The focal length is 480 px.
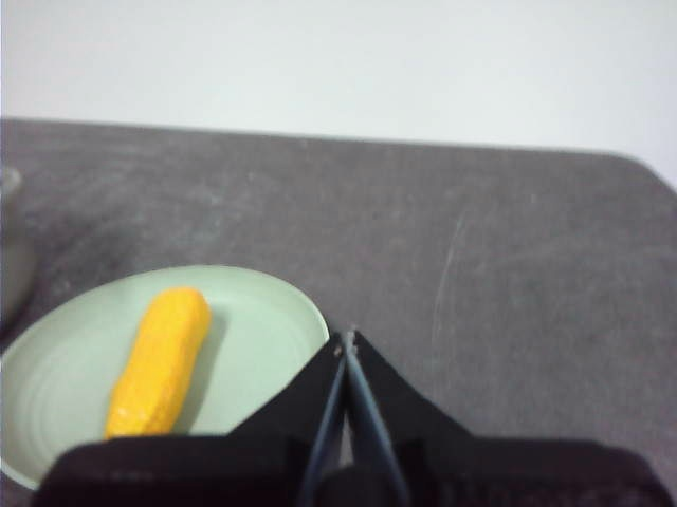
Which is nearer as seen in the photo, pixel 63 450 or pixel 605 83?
pixel 63 450

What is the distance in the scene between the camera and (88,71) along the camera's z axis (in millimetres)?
778

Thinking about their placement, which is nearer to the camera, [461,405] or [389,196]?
[461,405]

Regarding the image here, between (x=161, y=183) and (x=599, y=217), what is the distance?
52.0 cm

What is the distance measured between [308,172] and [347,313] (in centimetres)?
31.0

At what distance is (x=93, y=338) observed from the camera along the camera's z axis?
334mm

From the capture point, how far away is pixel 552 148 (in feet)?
2.414

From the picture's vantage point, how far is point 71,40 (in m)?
0.755

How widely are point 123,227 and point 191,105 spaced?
1.188 ft

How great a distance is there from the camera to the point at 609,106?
27.31 inches

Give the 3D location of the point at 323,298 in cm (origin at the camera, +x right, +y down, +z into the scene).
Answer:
(-2.0, 3.9, 39.5)

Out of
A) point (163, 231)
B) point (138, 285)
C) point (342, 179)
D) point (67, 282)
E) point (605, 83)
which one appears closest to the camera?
point (138, 285)

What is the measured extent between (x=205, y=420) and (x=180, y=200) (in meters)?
0.338

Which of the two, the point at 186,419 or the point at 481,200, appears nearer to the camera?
the point at 186,419

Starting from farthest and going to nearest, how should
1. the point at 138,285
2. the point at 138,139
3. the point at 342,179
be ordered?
the point at 138,139
the point at 342,179
the point at 138,285

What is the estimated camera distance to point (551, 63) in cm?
67.6

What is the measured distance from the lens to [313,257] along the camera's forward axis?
0.450 metres

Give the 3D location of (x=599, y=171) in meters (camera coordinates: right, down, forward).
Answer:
(0.348, -0.111, 0.662)

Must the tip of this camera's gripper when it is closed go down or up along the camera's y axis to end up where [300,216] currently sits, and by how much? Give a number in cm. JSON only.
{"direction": "up", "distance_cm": 6.6}

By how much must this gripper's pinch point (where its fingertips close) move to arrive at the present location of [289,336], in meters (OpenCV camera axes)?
(-0.041, 0.034, 0.204)

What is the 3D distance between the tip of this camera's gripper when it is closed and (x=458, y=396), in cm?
19.6

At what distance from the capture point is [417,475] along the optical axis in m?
0.062

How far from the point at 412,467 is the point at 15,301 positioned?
1.165ft

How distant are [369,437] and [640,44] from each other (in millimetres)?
750

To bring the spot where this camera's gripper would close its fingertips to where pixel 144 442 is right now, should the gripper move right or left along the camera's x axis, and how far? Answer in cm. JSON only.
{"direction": "left", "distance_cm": 2.4}

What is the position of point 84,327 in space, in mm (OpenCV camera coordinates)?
(-184, 54, 337)

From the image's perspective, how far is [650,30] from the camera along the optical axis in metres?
0.636
